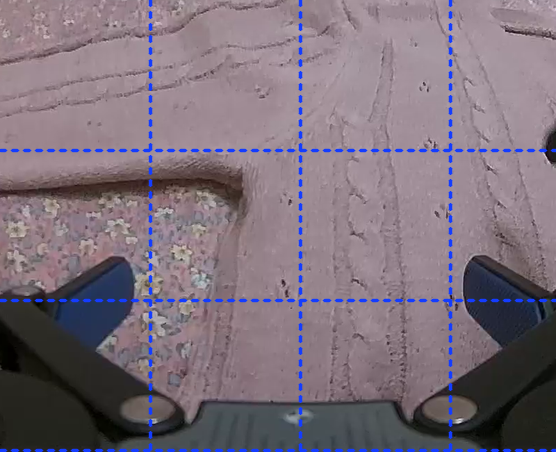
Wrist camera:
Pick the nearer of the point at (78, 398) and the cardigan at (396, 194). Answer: The point at (78, 398)
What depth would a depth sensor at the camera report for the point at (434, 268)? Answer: 218mm
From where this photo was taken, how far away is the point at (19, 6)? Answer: 355mm
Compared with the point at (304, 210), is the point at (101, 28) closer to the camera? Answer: No
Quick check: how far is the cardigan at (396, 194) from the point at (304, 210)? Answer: 47mm
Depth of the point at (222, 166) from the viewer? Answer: 243mm
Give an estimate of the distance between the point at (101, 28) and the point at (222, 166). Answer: 175mm
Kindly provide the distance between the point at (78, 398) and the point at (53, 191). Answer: 200mm
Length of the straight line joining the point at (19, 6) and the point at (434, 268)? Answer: 367mm
